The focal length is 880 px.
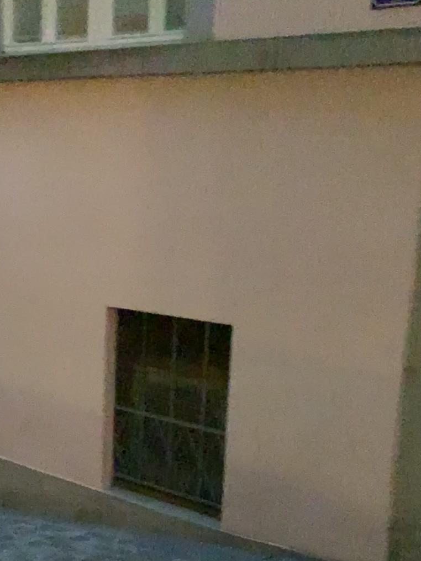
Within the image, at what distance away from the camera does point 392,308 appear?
3.44 m

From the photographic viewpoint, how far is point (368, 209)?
348 centimetres

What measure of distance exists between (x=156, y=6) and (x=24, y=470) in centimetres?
245

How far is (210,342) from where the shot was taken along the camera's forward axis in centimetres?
397

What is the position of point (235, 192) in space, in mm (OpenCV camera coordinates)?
(104, -368, 3811)

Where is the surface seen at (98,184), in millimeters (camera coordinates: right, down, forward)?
(-536, -455, 4269)

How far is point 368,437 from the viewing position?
11.5 feet

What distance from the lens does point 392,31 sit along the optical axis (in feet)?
11.0

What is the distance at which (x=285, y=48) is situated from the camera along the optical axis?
3.63 m

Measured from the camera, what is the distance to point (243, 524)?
12.7 ft

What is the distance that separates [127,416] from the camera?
14.4 feet

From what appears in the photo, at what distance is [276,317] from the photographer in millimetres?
3717

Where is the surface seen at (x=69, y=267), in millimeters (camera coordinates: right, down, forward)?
(-701, -63, 4399)
